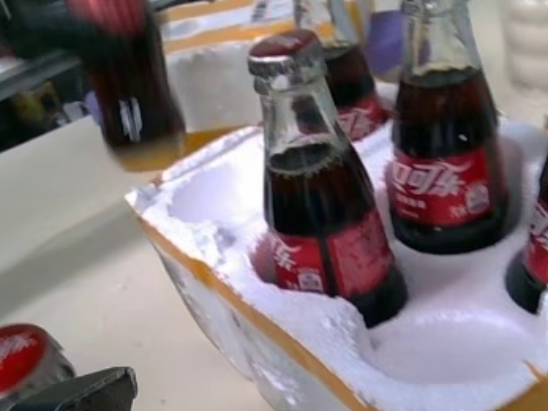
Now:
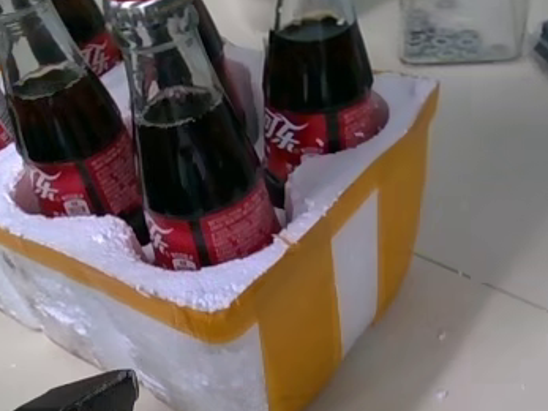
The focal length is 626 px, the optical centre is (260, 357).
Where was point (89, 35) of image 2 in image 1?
[356, 96]
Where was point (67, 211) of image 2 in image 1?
[300, 283]
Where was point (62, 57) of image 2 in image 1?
[325, 129]
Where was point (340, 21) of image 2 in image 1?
out of view
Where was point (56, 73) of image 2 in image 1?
[315, 147]
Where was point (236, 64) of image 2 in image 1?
[508, 141]
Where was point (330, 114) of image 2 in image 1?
out of view
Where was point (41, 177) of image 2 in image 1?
[282, 247]
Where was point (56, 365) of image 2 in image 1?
out of view
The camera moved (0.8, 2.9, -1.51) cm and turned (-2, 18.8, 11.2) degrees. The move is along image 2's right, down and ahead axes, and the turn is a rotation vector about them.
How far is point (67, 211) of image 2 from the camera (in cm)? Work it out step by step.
Same point in image 1: (300, 283)
Lens distortion: small
With the camera's turn undone = (300, 283) rotated by (2, -18.8, -11.2) degrees = (73, 272)
Parallax in y = 272 - 211 = 61 px
Pixels from centre = 272 - 357 = -85 px
Depth = (focal length * move down - pixels from centre * move ahead) / parallax = (626 * 2.9 - (-85) * (-1.51)) / 61 = (1815.4 - 128.35) / 61 = 1687.05 / 61 = 27.7 cm
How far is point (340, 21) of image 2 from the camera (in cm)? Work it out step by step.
Same point in image 1: out of view, so can't triangulate
Depth by eye: about 24.2 cm
